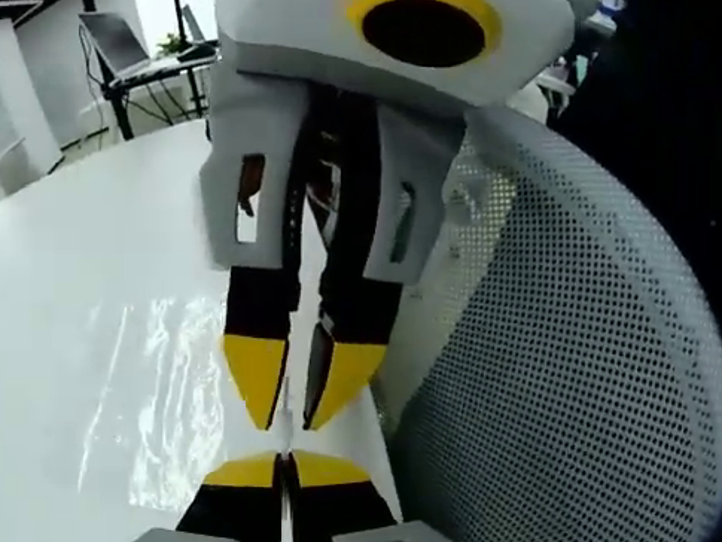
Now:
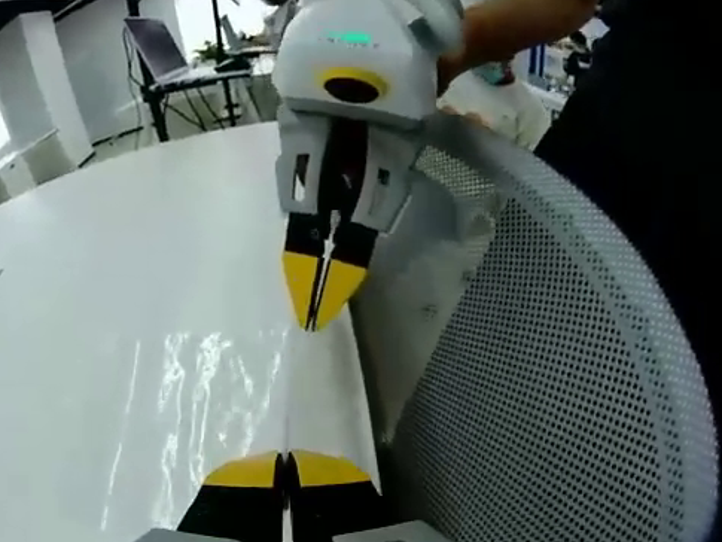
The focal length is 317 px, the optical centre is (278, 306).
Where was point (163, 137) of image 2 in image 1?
[127, 135]
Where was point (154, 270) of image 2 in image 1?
[124, 283]
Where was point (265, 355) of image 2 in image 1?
hidden
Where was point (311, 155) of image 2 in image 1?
moved
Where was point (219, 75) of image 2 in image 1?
[182, 64]
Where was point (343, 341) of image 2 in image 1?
hidden
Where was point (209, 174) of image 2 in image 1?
[177, 169]
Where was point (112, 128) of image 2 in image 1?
[79, 131]
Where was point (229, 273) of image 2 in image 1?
[208, 279]
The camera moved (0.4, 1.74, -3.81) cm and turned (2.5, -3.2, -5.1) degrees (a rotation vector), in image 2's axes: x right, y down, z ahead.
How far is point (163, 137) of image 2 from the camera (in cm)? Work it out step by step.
Same point in image 1: (127, 135)
Lens distortion: too large to triangulate
Depth by eye ≈ 89.7 cm
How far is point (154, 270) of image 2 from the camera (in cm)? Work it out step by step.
Same point in image 1: (124, 283)
Lens distortion: too large to triangulate
Depth by eye ≈ 34.1 cm
